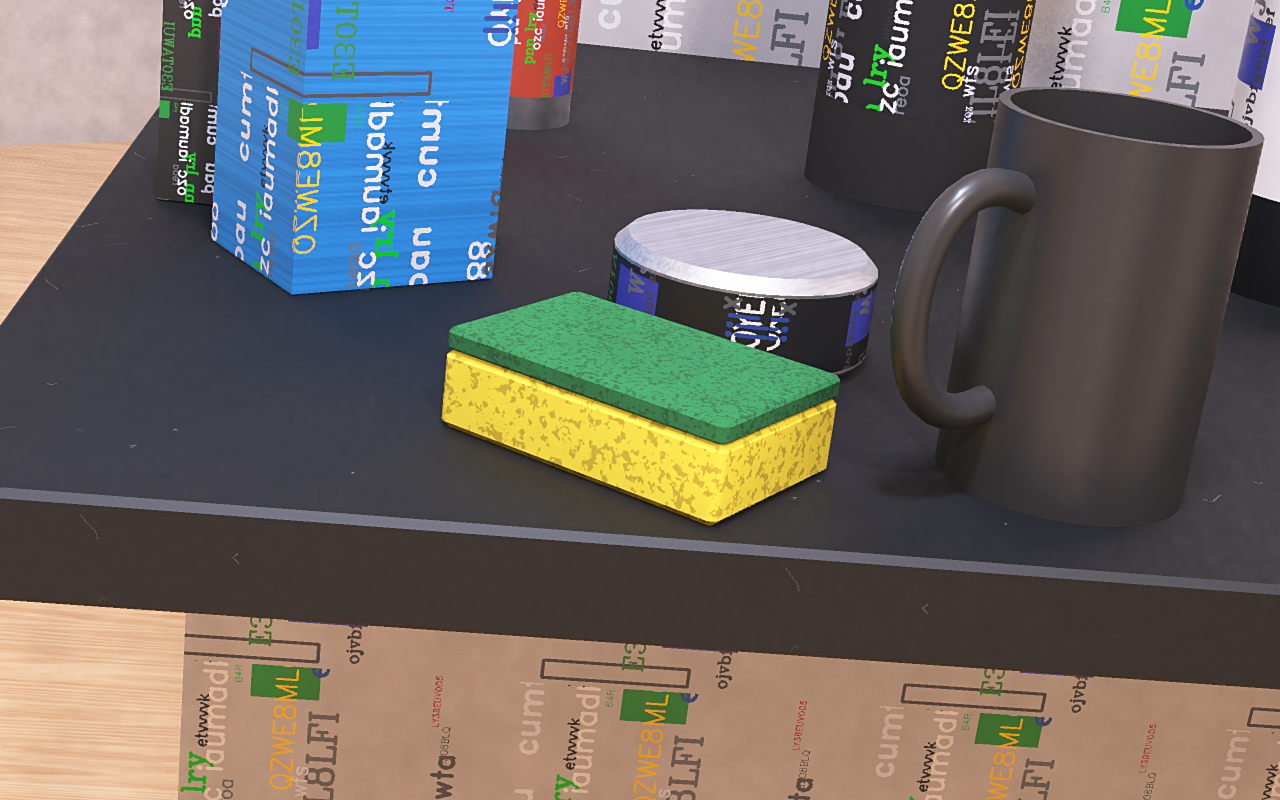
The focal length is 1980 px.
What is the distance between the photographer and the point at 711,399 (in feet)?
1.668

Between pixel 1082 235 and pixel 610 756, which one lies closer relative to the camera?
pixel 1082 235

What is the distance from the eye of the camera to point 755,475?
51.2cm

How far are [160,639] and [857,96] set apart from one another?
4.728 feet

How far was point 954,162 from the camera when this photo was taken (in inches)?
33.27

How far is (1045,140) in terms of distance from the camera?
1.676 feet

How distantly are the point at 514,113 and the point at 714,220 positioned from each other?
0.274 meters

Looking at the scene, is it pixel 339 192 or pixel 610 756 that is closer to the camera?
pixel 339 192

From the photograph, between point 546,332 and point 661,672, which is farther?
point 661,672

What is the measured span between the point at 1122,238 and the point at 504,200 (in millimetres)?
333

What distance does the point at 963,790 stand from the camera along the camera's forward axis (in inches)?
52.80

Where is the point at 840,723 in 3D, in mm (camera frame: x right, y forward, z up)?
(133, 1316, -215)

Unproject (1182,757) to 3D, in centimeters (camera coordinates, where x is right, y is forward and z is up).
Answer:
(36.8, 134.5, -24.2)

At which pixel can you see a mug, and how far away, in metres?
[1080,302], 0.515 metres

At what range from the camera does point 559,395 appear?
0.521m

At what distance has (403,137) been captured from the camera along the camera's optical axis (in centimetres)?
64.3

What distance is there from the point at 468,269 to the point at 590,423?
17.3cm

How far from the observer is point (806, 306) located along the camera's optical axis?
0.600m
